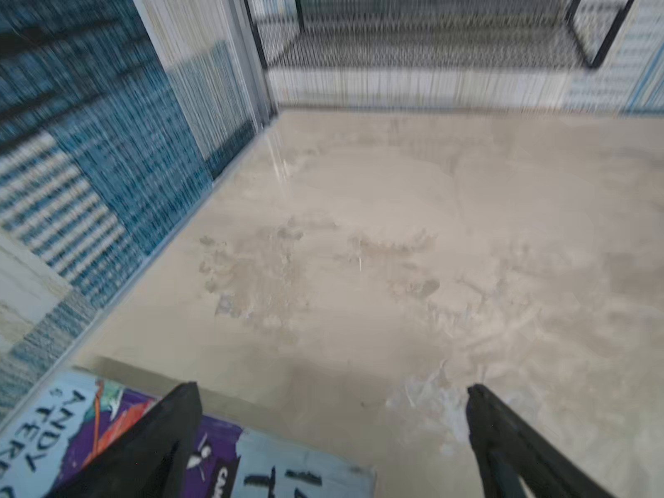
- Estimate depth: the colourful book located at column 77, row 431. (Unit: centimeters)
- 14.9 cm
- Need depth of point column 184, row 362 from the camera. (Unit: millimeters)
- 191 mm
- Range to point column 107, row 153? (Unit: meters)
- 0.271 m
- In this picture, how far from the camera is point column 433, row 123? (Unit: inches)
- 14.2 in
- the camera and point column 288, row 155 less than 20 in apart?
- yes
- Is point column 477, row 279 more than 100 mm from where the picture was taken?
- yes
